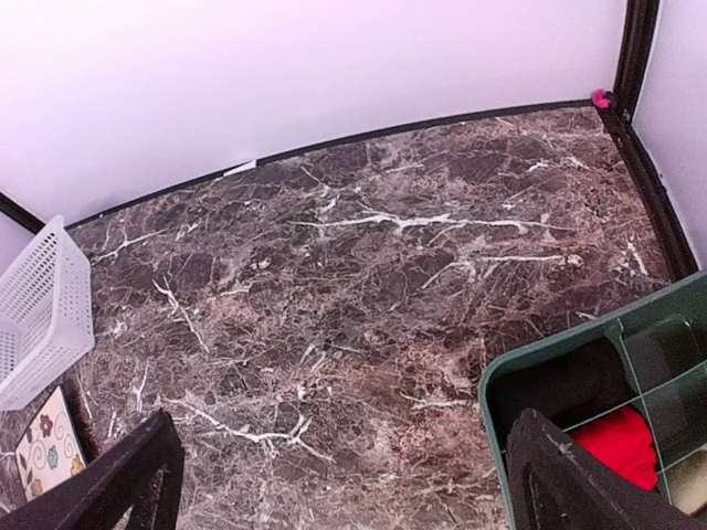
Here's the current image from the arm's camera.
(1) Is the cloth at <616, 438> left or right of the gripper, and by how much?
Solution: Right by 7.4 inches
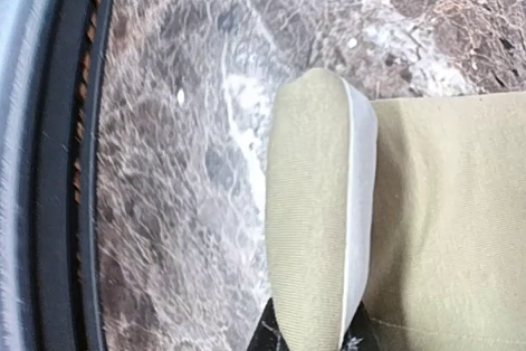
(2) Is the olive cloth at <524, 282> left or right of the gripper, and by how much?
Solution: Right by 2.1 inches
